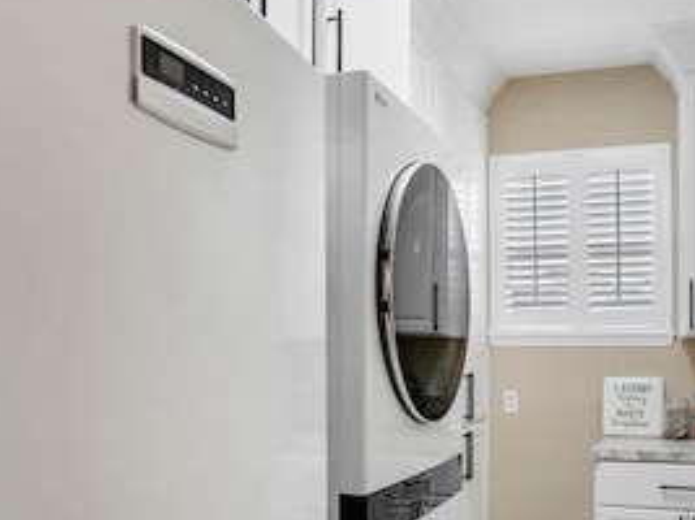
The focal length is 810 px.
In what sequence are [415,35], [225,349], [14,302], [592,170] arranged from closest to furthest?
[14,302], [225,349], [415,35], [592,170]

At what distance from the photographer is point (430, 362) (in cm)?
160

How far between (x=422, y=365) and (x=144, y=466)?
888 millimetres

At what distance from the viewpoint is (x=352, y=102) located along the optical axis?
4.64 feet

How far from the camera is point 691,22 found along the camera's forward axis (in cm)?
333

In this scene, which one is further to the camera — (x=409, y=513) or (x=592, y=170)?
(x=592, y=170)

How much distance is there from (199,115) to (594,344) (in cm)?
321

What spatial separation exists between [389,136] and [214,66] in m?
0.62

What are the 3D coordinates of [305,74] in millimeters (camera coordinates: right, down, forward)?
(-49, -241, 1137)

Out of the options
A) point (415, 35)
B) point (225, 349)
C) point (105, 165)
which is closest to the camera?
point (105, 165)

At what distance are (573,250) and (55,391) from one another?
3.46 m

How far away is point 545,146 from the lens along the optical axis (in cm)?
397

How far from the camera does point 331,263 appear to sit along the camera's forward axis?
138cm

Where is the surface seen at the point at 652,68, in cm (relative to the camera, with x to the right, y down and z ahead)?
(144, -88, 381)

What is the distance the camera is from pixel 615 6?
3258 mm

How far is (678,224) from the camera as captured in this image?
12.0ft

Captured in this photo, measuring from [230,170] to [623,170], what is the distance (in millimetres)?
3223

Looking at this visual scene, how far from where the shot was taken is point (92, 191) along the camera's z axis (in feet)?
2.32

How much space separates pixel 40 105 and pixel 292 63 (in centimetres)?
48

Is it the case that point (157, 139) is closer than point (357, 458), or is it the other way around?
point (157, 139)

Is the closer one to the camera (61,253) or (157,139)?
(61,253)

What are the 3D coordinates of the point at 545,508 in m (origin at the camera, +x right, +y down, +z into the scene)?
(0.96, 1.21, 3.74)

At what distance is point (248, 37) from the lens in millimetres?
983
